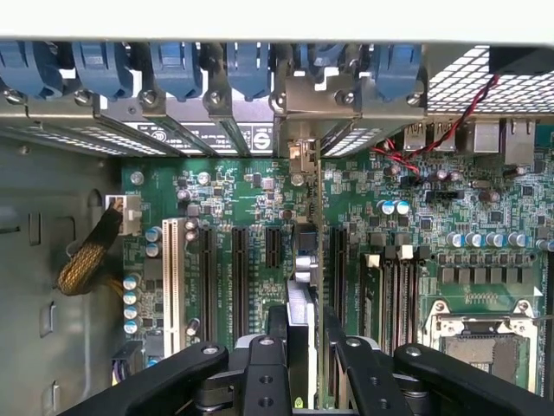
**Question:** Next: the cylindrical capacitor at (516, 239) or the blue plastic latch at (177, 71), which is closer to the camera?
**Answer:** blue plastic latch

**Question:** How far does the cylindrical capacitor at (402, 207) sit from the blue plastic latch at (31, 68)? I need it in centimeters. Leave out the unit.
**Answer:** 18.9

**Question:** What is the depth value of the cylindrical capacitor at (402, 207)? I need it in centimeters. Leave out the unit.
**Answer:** 20.9

